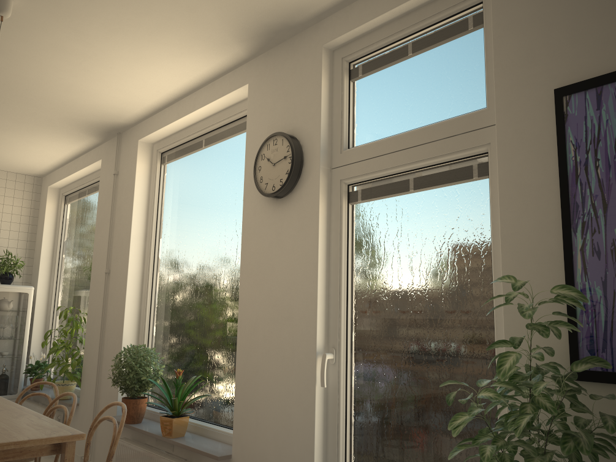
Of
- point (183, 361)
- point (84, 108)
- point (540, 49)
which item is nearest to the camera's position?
point (540, 49)

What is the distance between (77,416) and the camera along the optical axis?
4.74 m

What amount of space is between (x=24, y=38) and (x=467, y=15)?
8.34ft

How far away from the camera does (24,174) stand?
6.32 meters

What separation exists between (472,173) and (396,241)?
0.47m

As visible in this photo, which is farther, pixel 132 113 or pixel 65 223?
pixel 65 223

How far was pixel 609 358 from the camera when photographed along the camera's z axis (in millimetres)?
1687

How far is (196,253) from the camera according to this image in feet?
13.0

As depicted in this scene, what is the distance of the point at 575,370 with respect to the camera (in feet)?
4.74

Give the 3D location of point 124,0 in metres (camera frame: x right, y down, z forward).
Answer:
(-0.96, -1.20, 2.82)

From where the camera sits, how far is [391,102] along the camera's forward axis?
2.67 m

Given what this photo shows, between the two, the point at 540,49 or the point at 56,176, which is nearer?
the point at 540,49

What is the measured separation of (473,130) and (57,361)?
4452mm

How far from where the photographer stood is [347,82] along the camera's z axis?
9.54 feet

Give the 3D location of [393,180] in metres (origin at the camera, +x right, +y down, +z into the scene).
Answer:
(0.41, -0.24, 2.60)

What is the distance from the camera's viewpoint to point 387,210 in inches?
102

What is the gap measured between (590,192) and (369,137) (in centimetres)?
119

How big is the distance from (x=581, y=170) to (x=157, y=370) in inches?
126

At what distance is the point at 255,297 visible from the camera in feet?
10.1

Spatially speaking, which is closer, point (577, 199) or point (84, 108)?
point (577, 199)

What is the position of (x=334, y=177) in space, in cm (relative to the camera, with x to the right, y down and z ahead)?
(14, -28, 285)

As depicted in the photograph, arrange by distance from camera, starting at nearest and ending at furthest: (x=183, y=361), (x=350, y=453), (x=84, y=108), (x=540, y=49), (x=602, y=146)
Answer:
(x=602, y=146) → (x=540, y=49) → (x=350, y=453) → (x=183, y=361) → (x=84, y=108)

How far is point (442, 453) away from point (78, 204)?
196 inches
